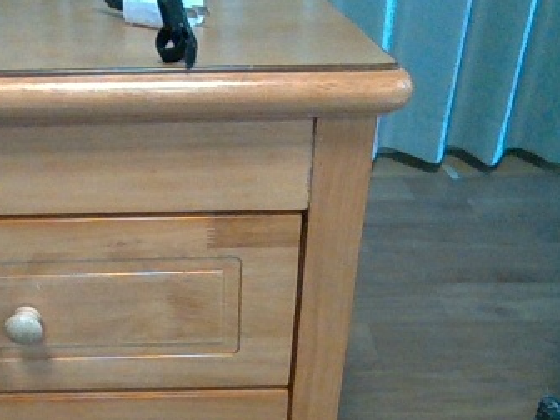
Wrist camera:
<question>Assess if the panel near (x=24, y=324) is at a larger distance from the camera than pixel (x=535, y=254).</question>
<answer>no</answer>
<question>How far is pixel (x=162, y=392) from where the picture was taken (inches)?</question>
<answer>approx. 18.9 in</answer>
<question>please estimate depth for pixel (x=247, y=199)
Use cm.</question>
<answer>approx. 41.6 cm</answer>
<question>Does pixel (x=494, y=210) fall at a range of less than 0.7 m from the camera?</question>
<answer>no</answer>
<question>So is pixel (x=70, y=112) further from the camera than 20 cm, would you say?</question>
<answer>yes</answer>
